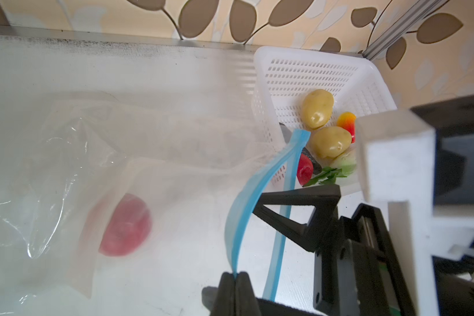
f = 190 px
Estimate, in the real 3D scene, the distance from the basket located at (292, 71) to the red tomato located at (129, 228). In millimetres, please. Digits only.

400

Estimate the red tomato located at (129, 228)'s real width, not how big it looks in the image. In millimetres, please. Digits only.

55

